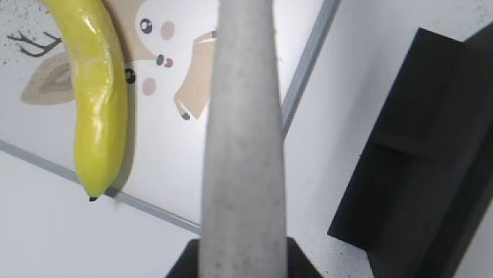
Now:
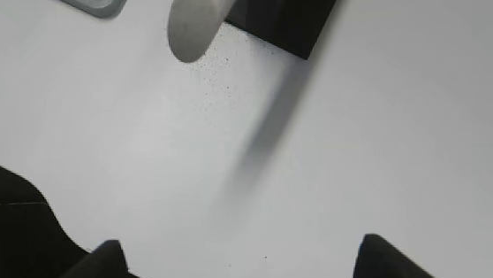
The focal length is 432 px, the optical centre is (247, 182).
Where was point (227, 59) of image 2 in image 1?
[347, 277]
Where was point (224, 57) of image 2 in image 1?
[344, 276]
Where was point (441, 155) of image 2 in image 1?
out of view
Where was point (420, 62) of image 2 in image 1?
out of view
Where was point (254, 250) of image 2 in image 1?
out of view
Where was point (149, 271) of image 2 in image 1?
out of view
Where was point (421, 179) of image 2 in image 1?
out of view
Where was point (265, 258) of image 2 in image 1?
out of view
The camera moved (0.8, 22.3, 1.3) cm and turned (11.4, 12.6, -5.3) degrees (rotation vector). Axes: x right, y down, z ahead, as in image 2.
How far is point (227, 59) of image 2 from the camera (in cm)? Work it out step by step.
Match in image 1: (347, 277)
Lens distortion: small
Without the rotation = (347, 277) rotated by (-11.4, -12.6, 5.3) degrees = (240, 374)
Disparity in y = 374 - 59 = 315 px
Pixels from centre = 374 - 182 = 192 px
Depth = (focal length · move down - pixels from centre · move ahead) / disparity = (432 · 22.3 - 192 · 1.3) / 315 = (9633.6 - 249.6) / 315 = 9384 / 315 = 29.8 cm
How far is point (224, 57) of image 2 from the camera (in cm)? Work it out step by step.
Match in image 1: (344, 276)
Lens distortion: small
Without the rotation = (344, 276) rotated by (-11.4, -12.6, 5.3) degrees = (237, 373)
Disparity in y = 373 - 57 = 316 px
Pixels from centre = 373 - 182 = 191 px
Depth = (focal length · move down - pixels from centre · move ahead) / disparity = (432 · 22.3 - 191 · 1.3) / 316 = (9633.6 - 248.3) / 316 = 9385.3 / 316 = 29.7 cm
